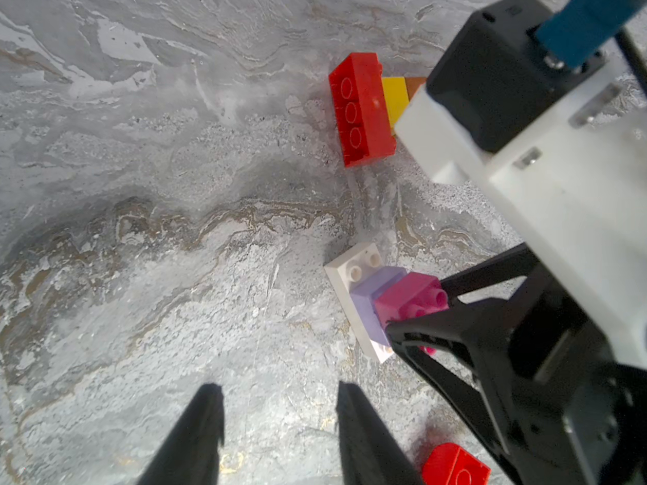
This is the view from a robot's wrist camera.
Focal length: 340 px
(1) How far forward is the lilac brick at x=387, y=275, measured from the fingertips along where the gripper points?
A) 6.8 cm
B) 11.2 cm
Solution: B) 11.2 cm
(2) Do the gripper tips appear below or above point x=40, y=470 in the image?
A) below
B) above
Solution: B) above
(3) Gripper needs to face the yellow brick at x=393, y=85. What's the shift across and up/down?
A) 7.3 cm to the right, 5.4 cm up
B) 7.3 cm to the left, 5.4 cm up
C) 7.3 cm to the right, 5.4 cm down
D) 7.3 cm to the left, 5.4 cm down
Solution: A) 7.3 cm to the right, 5.4 cm up
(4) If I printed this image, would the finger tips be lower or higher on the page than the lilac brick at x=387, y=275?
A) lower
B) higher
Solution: A) lower
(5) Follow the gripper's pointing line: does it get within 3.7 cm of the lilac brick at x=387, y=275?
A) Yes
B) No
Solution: B) No
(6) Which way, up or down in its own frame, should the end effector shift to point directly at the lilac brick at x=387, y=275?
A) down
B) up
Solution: A) down
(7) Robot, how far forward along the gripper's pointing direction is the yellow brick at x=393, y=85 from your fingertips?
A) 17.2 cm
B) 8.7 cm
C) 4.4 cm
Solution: A) 17.2 cm
